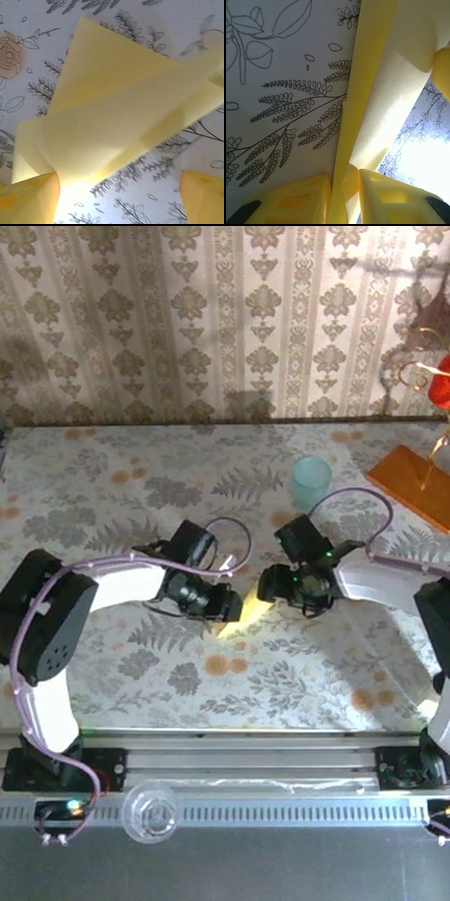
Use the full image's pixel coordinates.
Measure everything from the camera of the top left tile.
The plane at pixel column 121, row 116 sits 33 mm from the gripper's fingertips.
